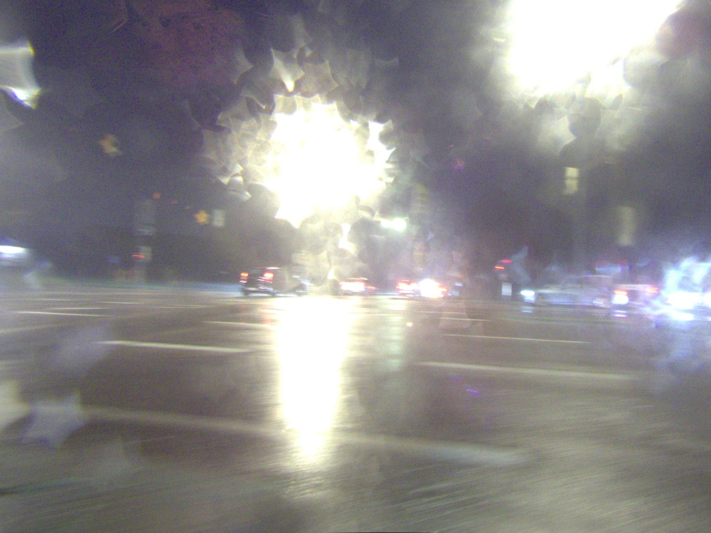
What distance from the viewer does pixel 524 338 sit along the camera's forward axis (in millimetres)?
9095

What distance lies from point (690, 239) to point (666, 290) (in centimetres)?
2131

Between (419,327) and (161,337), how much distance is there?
5557 mm

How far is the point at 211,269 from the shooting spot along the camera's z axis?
228 ft

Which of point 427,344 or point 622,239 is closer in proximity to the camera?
point 427,344

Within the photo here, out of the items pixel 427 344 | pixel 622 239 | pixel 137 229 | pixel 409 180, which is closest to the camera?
pixel 427 344

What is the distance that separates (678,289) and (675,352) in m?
15.9

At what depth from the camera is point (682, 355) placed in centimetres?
748

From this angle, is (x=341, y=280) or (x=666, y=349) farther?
(x=341, y=280)

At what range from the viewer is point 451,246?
156 feet

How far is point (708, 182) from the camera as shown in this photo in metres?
36.3

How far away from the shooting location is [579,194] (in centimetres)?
1321

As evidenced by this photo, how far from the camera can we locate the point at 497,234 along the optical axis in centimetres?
3995

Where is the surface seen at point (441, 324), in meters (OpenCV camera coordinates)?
(2.22, 1.42, 11.07)

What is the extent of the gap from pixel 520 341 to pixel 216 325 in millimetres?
6693

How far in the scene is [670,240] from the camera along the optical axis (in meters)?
36.3

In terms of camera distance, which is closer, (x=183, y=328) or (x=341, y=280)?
(x=183, y=328)

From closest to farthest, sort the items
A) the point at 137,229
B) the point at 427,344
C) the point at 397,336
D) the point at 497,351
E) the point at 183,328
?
the point at 497,351 < the point at 427,344 < the point at 397,336 < the point at 183,328 < the point at 137,229

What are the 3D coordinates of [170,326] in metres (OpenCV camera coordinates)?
(-4.05, 1.28, 9.94)

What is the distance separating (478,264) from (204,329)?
34.1 metres

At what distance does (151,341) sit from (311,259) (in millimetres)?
26263

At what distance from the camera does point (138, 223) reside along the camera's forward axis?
1474 inches

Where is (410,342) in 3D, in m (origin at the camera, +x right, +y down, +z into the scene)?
(1.06, 1.40, 8.32)
